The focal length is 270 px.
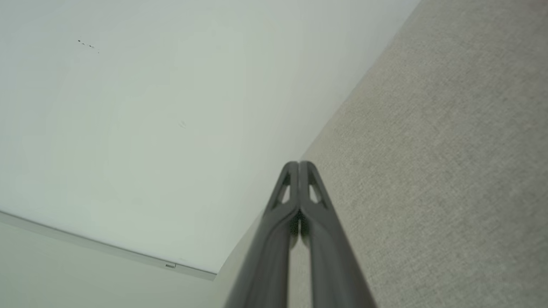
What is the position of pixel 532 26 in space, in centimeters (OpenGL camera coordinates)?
(18.1, 9.0, -16.3)

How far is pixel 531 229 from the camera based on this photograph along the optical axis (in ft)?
0.403

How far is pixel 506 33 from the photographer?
18.0cm

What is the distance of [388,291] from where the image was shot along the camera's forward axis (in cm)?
18.5

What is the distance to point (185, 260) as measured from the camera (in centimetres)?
107.0

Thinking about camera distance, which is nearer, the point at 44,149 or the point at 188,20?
the point at 188,20

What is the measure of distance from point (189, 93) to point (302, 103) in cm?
27.8

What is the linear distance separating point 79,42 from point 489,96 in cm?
76.2

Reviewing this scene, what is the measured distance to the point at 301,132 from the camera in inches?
27.60

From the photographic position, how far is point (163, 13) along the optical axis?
0.563 m

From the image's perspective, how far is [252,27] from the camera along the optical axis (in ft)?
1.845

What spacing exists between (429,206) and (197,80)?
0.583 m

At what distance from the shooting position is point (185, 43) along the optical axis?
59.2 cm

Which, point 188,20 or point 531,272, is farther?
point 188,20

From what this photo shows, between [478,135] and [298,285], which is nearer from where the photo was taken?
[478,135]

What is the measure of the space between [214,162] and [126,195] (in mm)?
333

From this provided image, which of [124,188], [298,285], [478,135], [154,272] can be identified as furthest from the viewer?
[154,272]

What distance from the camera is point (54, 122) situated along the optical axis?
0.733m

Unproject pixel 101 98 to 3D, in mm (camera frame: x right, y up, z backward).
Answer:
(-431, 139, -685)

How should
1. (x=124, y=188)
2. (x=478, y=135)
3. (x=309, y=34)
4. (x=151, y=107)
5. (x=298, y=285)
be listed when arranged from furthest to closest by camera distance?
(x=124, y=188) > (x=151, y=107) > (x=309, y=34) > (x=298, y=285) > (x=478, y=135)

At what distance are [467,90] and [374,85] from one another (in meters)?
0.148

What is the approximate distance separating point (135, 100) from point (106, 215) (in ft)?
1.567

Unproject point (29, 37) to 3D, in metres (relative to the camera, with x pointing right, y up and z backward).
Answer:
(-0.552, 0.262, -0.609)
